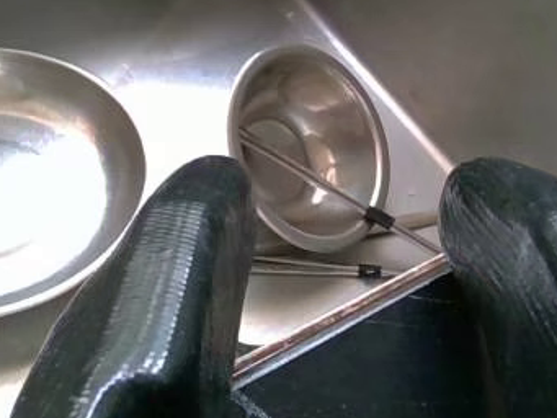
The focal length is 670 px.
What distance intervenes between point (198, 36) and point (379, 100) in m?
0.145

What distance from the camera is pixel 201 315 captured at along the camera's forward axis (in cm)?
6.5

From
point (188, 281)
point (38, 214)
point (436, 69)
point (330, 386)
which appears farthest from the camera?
point (436, 69)

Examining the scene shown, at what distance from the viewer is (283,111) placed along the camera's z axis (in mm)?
421

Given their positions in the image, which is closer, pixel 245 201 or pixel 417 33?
pixel 245 201

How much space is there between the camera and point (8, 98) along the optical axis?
404mm

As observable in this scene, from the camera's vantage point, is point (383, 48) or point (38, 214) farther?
point (383, 48)

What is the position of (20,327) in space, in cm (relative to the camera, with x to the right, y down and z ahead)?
(-13.0, 5.9, 34.5)

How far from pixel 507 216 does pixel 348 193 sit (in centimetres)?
33.8

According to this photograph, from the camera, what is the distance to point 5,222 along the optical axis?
1.230 ft

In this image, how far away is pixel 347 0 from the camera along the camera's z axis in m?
0.490

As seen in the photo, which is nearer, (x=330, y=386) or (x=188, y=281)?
(x=188, y=281)

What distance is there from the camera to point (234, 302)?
79 mm

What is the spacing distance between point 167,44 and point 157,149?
0.328ft

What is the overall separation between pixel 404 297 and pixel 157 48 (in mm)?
409

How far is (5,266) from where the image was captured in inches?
14.28

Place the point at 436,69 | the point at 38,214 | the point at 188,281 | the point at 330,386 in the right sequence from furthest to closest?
the point at 436,69 > the point at 38,214 > the point at 330,386 > the point at 188,281

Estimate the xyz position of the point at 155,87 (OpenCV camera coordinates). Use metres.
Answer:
(-0.084, -0.085, 0.453)

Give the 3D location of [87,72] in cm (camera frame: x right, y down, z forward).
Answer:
(-11.8, -8.5, 40.7)

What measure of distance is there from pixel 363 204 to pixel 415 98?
0.112m

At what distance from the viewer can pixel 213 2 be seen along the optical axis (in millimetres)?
513

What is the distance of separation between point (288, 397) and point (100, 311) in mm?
34

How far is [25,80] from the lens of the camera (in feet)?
1.335
